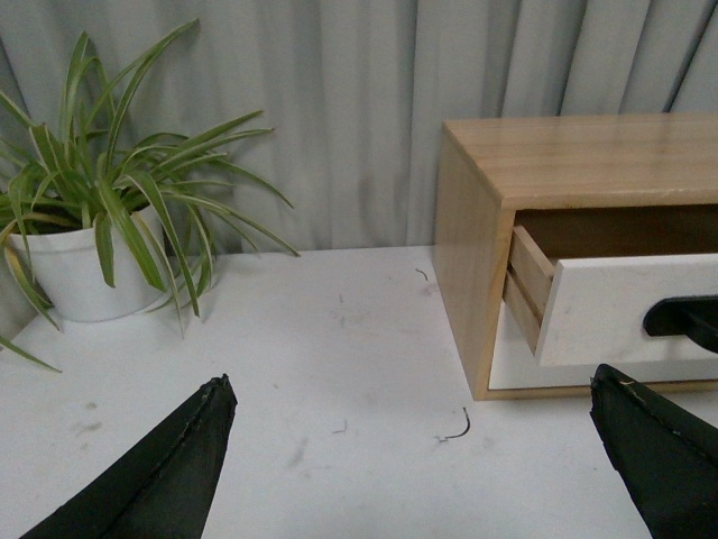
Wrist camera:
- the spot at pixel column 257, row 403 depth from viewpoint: 43.8 cm
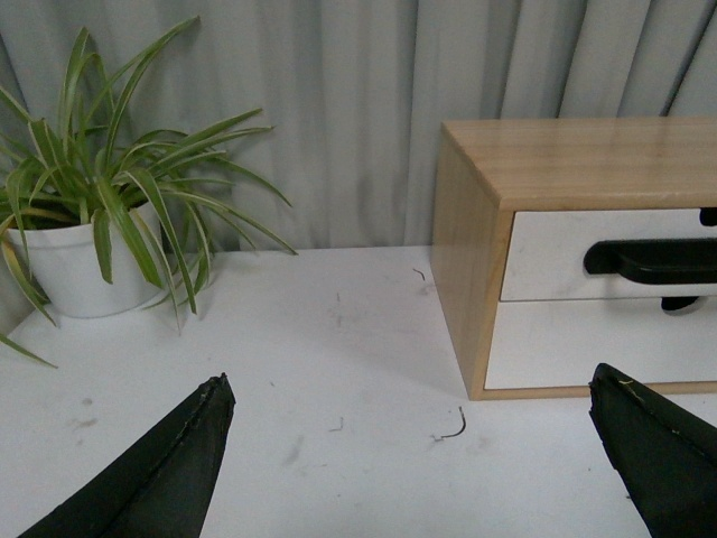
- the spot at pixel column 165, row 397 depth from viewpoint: 44.3 cm
